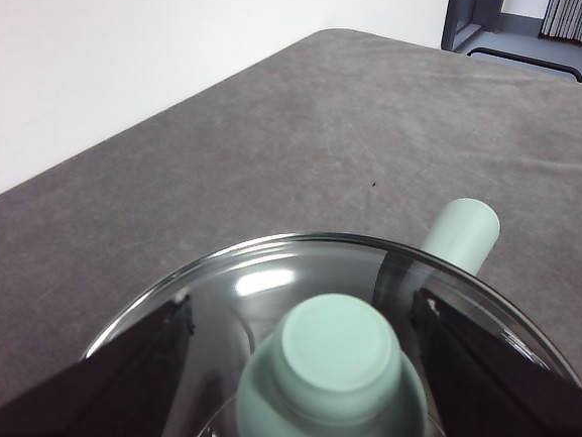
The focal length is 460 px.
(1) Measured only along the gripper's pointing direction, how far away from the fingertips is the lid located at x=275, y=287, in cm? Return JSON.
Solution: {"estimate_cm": 6.0}
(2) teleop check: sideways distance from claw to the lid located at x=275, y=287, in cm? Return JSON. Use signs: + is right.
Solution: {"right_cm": -1.2}
